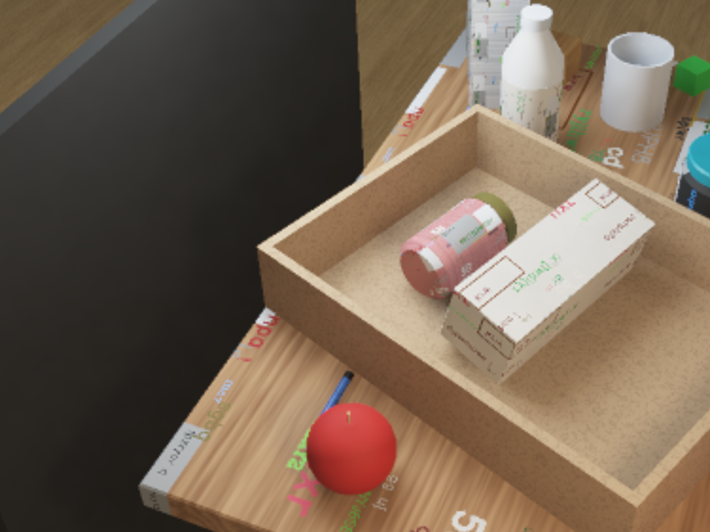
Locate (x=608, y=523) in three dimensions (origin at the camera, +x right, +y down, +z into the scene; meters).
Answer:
(0.183, 0.186, 0.780)

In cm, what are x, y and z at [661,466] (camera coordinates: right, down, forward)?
(21.9, 14.3, 76.8)

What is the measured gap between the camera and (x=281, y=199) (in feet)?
4.554

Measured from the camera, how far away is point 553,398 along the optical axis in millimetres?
911

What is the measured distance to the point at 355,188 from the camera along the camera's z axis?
101.5 cm

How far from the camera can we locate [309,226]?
0.986m

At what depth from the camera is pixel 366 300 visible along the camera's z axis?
1008mm

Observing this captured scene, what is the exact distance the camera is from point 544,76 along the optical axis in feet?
3.495

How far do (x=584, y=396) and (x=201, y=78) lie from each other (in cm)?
51.4

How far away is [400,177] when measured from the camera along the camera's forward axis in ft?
3.459

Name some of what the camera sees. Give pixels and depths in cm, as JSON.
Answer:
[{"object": "mug", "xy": [633, 86], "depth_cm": 114.8}, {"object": "box", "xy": [544, 281], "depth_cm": 91.2}, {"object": "cube", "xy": [693, 76], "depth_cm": 121.7}]

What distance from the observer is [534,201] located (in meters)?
1.102
